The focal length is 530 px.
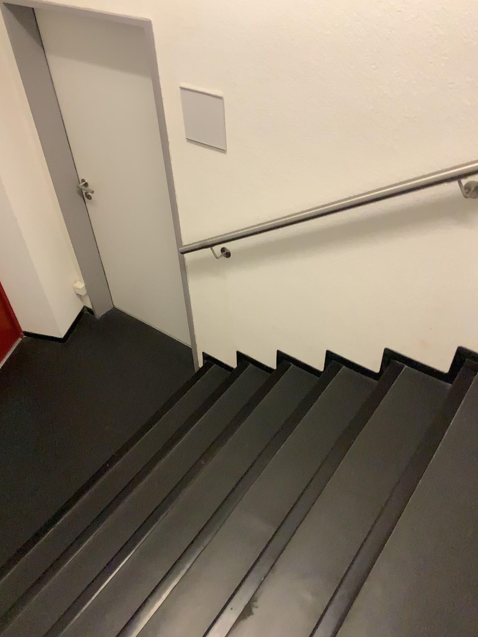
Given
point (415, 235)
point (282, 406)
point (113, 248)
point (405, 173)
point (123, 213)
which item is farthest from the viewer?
point (113, 248)

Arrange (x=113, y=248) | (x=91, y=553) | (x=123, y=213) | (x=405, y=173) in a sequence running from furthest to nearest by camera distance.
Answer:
(x=113, y=248) → (x=123, y=213) → (x=91, y=553) → (x=405, y=173)

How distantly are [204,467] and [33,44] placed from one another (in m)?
2.23

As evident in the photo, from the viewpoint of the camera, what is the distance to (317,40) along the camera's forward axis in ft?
5.44

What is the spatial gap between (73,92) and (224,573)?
2.37 metres

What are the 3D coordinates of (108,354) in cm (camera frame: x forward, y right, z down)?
(355, -87, 24)

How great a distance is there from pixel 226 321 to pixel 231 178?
880 millimetres

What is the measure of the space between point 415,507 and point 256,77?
1.52 m

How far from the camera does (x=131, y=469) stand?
266 centimetres

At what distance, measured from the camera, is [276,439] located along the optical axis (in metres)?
2.31

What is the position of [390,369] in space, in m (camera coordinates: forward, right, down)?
(2.29, 0.65, 0.22)

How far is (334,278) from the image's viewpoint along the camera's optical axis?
87.7 inches

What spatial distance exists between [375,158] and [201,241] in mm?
1046

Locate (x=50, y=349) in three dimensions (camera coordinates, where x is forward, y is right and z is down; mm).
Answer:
(3614, -1275, 208)

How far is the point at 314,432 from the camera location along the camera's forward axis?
7.40 ft

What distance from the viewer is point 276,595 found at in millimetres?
1628

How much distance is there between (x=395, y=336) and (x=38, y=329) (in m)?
2.43

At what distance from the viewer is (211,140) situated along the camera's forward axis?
2.18 m

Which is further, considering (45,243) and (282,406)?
(45,243)

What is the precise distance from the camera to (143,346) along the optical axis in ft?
11.7

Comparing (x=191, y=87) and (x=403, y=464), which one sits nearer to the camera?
(x=403, y=464)

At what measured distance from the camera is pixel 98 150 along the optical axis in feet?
9.57
